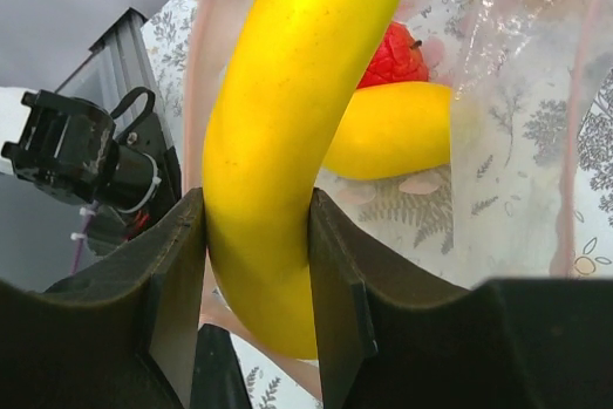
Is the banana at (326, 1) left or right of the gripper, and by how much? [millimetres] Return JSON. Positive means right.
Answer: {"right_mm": 15}
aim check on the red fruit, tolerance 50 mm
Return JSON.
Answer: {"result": false}
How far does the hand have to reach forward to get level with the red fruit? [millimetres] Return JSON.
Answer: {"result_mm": 148}
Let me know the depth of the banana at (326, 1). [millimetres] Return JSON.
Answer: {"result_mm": 98}
